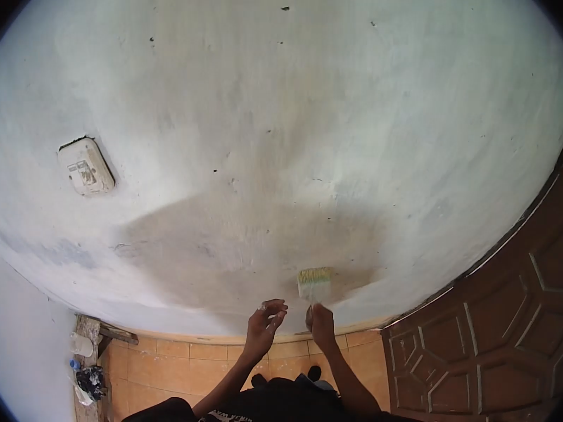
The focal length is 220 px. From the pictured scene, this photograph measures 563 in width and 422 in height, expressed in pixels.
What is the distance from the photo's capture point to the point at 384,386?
1055 millimetres

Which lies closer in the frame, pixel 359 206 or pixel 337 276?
pixel 359 206

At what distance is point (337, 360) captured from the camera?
405 millimetres

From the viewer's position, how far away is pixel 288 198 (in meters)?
0.276

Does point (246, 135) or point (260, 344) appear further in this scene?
point (260, 344)

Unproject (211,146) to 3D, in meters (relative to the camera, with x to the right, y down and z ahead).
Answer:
(-0.070, -0.065, 0.203)

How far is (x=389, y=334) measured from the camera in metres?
1.230

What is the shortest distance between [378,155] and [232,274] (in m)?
0.348

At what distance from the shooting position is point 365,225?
34.0 centimetres

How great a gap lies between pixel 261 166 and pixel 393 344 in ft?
5.070

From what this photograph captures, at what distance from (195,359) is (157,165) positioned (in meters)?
1.597

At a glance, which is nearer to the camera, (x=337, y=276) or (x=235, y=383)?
(x=235, y=383)

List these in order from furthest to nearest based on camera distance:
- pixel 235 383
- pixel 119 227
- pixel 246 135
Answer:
pixel 235 383, pixel 119 227, pixel 246 135

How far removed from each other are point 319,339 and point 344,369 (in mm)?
104

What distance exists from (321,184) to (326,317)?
346 millimetres

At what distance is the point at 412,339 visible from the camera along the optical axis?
0.956 m

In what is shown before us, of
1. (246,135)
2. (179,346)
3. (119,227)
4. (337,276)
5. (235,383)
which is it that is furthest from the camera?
(179,346)

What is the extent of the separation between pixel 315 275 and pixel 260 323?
155 millimetres

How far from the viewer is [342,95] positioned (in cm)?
17.6

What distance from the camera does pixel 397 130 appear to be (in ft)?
0.672

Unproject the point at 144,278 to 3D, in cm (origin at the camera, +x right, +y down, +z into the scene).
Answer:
(-32.9, 15.9, 42.3)

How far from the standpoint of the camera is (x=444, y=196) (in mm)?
291

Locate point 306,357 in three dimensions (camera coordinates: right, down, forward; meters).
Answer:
(0.177, 1.039, 1.281)
